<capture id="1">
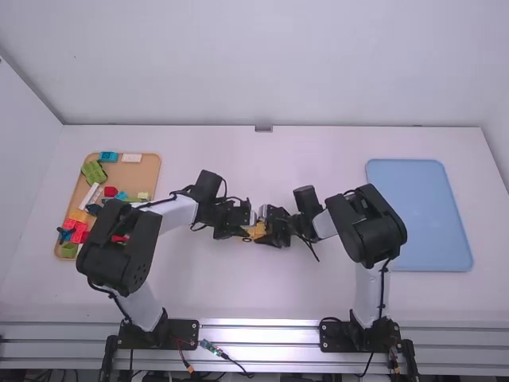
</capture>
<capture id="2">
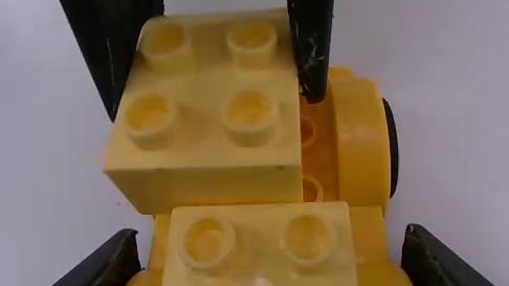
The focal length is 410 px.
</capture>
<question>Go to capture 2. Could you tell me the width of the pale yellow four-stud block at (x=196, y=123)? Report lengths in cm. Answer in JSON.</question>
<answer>{"answer_cm": 3.2}</answer>
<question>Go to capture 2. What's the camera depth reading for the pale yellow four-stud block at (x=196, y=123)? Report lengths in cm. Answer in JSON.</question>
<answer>{"answer_cm": 7.1}</answer>
